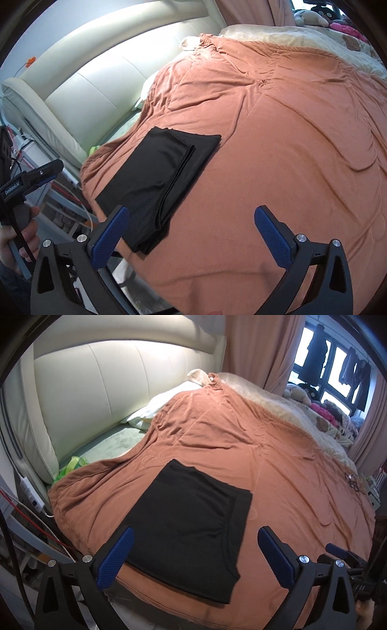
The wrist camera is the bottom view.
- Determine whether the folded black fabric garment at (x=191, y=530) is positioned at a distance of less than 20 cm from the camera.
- No.
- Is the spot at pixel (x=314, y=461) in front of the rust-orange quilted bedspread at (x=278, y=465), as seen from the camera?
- No.
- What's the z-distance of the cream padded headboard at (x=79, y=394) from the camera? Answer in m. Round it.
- About 0.31 m.
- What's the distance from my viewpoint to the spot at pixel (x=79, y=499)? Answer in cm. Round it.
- About 30 cm.
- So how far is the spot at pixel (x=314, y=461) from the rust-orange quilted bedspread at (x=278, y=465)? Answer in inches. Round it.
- About 16 in.
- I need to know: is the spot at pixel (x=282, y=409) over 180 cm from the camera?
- No.
